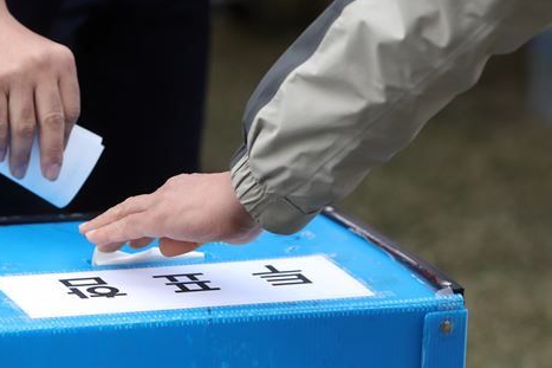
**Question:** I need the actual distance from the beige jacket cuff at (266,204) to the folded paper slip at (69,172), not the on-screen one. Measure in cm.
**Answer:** About 30 cm.

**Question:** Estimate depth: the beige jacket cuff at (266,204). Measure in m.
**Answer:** It's roughly 2.05 m from the lens.

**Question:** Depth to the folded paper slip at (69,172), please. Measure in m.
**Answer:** 2.28 m.

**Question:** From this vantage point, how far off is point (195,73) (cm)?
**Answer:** It's roughly 274 cm from the lens.

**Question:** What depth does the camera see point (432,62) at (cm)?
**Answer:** Close to 195 cm.

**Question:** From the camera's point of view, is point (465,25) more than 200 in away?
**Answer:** No

